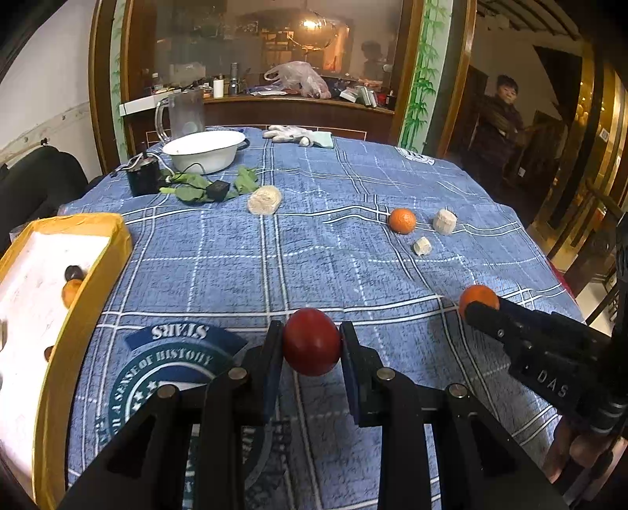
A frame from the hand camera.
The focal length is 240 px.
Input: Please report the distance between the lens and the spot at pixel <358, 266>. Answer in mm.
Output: 239 mm
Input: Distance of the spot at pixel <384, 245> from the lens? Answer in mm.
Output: 272 mm
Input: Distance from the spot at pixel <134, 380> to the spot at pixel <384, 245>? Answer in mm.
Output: 282 mm
